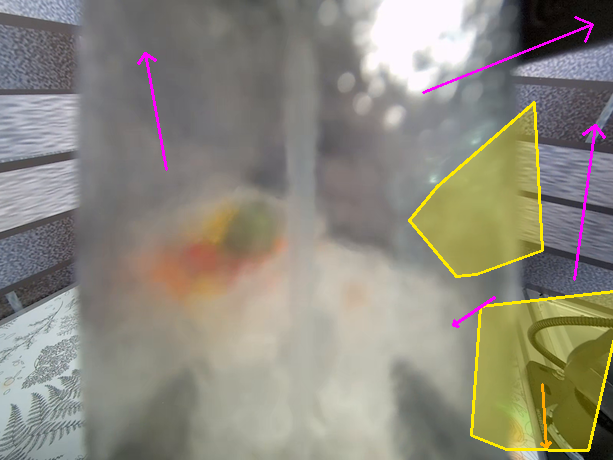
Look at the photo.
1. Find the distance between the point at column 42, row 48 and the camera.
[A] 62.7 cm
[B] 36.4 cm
[B] 36.4 cm
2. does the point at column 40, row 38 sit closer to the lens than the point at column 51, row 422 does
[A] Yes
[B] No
[B] No
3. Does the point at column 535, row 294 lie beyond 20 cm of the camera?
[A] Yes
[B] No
[A] Yes
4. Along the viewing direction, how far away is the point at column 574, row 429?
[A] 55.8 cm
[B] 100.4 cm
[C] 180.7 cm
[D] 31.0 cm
[D] 31.0 cm
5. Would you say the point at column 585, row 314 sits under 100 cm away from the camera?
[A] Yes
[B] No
[A] Yes
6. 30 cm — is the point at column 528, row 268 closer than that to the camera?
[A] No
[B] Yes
[A] No
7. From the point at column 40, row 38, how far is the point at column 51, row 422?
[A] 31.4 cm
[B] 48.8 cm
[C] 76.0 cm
[B] 48.8 cm
